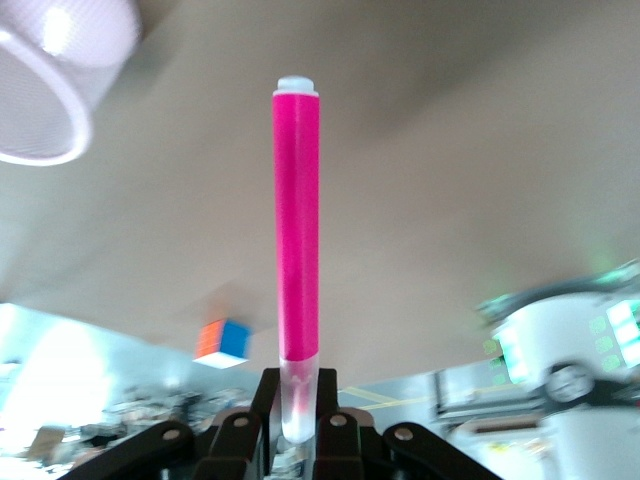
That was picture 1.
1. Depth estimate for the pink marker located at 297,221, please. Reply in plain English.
It's about 115 mm away.
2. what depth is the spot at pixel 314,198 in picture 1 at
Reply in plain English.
116 mm from the camera.
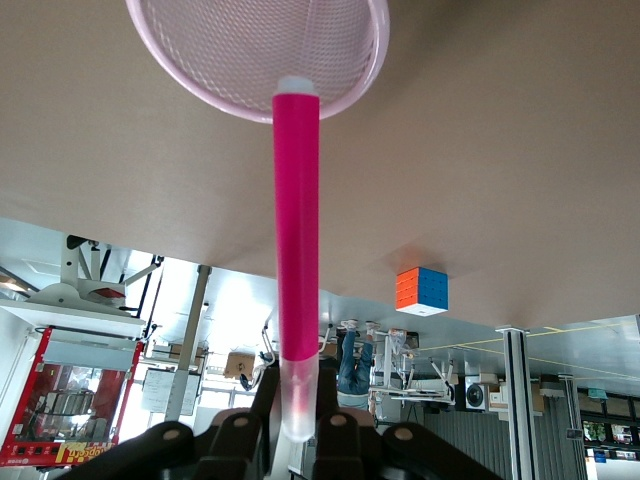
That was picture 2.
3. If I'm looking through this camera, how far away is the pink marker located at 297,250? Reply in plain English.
Looks like 121 mm.
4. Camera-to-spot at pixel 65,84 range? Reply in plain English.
It's roughly 295 mm from the lens.
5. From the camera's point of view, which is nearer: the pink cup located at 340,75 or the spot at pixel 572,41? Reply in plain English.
The closer one is the pink cup located at 340,75.
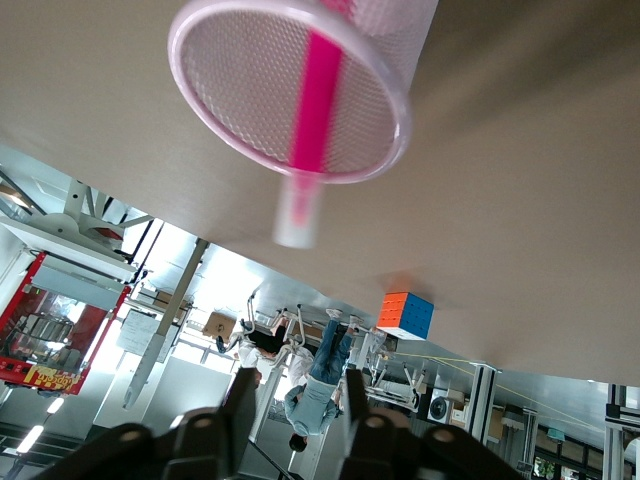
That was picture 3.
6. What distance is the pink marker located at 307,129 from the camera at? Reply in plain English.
150 mm, roughly.
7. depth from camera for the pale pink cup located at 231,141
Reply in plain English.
Maybe 168 mm.
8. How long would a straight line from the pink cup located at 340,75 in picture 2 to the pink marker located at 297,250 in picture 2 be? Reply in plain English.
Estimated: 87 mm.
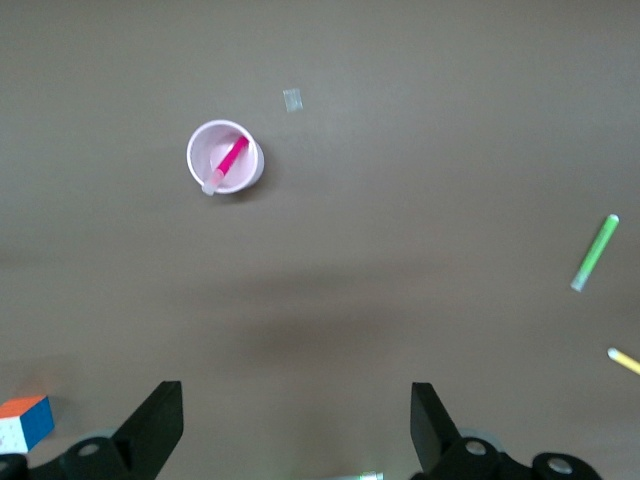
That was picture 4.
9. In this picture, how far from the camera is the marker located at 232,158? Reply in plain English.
I'd estimate 540 mm.
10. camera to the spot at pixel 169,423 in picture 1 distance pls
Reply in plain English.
112 mm, roughly.
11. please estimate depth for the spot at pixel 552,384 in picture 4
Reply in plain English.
Looks like 665 mm.
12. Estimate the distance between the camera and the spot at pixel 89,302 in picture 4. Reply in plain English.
The spot at pixel 89,302 in picture 4 sits about 611 mm away.
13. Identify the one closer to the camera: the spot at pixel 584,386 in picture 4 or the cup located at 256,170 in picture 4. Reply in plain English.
That's the cup located at 256,170 in picture 4.
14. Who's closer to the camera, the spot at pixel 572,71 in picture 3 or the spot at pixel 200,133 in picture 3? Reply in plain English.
That would be the spot at pixel 572,71 in picture 3.
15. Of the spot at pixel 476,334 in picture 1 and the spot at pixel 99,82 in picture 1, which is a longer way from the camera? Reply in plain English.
The spot at pixel 476,334 in picture 1 is further away.
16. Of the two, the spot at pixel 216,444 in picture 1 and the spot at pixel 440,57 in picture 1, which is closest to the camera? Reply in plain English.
The spot at pixel 216,444 in picture 1 is in front.
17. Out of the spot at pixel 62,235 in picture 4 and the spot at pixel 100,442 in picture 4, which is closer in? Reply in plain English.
The spot at pixel 100,442 in picture 4 is closer to the camera.
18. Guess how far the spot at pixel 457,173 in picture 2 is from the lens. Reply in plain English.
Depth: 357 mm.
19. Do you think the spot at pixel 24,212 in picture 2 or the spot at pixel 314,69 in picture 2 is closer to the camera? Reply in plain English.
That would be the spot at pixel 314,69 in picture 2.
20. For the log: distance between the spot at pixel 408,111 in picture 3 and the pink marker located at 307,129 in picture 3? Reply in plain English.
42 mm
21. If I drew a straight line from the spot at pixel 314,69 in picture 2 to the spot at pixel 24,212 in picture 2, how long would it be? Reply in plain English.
I'd say 553 mm.
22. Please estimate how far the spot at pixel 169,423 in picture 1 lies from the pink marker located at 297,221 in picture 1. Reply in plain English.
Looks like 70 mm.
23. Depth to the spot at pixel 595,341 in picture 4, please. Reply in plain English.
654 mm or so.
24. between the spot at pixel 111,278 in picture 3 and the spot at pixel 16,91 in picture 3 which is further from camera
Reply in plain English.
The farther one is the spot at pixel 111,278 in picture 3.
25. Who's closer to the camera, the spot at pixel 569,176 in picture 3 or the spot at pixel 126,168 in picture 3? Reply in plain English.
The spot at pixel 569,176 in picture 3, I think.
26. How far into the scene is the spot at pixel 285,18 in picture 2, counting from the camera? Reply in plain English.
It's roughly 191 mm from the lens.
